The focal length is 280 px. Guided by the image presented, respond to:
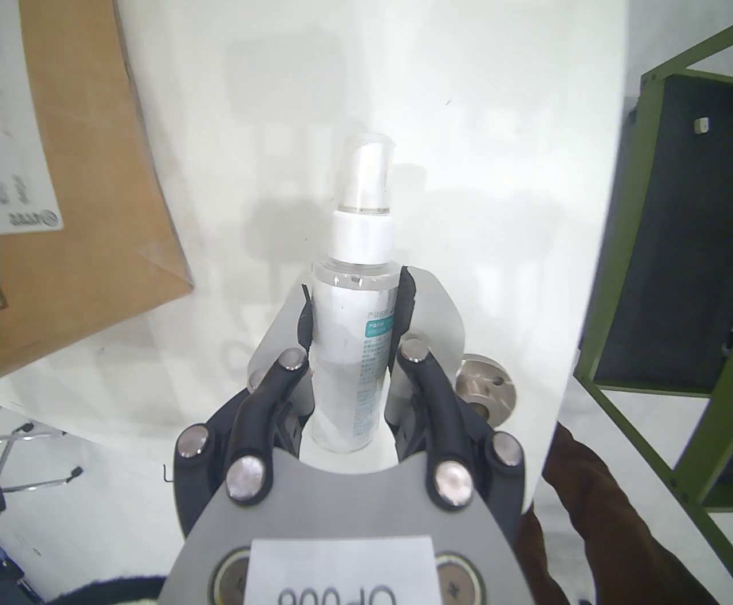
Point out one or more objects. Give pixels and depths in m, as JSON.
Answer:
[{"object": "spray bottle", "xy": [362, 252], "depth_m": 0.106}]

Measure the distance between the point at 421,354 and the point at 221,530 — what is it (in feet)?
0.201

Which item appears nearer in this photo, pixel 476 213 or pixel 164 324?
pixel 476 213

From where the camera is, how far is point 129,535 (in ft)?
5.071

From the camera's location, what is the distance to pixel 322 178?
0.164m

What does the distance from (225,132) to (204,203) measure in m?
0.049

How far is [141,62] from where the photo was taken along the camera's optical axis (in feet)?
0.533

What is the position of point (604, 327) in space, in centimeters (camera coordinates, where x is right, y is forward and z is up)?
(55.9, 58.1, -7.4)

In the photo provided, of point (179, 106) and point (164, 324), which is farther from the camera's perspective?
point (164, 324)

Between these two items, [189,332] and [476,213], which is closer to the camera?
[476,213]

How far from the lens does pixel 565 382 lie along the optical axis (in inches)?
6.39

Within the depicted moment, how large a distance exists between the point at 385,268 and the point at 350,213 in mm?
28

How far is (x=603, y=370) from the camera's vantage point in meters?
0.612

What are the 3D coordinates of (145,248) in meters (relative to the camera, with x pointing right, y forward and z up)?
(-0.141, 0.181, 0.031)

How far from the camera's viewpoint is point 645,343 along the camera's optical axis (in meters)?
0.573

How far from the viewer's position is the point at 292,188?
0.558ft

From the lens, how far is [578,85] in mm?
119

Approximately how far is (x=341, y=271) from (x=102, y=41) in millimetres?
212
